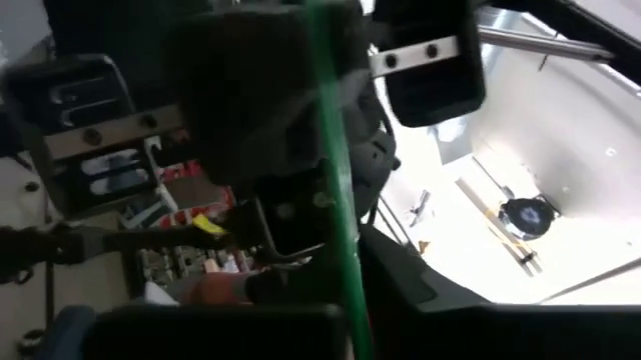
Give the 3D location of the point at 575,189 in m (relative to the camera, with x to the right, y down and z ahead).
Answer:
(1.350, 0.032, 1.715)

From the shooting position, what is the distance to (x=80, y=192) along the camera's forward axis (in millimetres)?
134

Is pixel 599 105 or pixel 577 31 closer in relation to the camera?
pixel 577 31

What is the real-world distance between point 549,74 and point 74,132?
77.68 inches

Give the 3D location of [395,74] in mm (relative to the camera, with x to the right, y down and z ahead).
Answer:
(34, -52, 154)

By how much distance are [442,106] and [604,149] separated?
186.6 cm

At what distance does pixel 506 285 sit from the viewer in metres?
2.159

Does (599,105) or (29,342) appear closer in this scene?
(599,105)

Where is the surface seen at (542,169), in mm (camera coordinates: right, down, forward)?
(1255, -81, 1838)

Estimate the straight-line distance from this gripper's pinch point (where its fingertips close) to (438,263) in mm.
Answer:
2463

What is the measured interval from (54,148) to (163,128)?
0.043m

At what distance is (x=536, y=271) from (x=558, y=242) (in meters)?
0.311

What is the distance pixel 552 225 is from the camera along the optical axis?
192.5cm

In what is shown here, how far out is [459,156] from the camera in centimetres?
221.6

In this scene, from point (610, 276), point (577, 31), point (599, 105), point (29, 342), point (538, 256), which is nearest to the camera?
point (577, 31)

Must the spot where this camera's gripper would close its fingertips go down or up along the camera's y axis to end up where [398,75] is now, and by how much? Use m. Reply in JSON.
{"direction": "up", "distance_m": 0.071}

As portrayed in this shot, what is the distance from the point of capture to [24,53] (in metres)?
0.823

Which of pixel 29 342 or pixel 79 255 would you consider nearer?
pixel 79 255

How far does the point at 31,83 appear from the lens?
12.2 centimetres

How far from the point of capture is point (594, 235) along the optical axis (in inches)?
67.72

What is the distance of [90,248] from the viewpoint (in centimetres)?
60.8

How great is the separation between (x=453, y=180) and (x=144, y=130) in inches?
100.62

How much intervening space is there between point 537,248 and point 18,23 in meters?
2.663

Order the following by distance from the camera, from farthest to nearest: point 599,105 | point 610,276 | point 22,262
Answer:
point 599,105, point 610,276, point 22,262

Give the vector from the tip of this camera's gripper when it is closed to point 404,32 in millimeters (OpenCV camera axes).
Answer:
(29, -91, 45)

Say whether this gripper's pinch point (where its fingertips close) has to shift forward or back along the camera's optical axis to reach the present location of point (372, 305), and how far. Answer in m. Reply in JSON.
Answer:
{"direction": "back", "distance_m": 0.029}

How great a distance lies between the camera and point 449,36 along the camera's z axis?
144 millimetres
